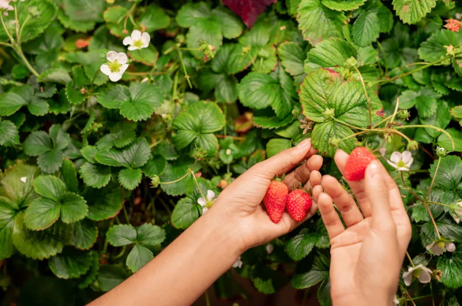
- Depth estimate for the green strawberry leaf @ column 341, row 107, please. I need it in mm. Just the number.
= 501
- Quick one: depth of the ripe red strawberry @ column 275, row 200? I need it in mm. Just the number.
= 520
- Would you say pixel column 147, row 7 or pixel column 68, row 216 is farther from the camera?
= pixel column 147, row 7
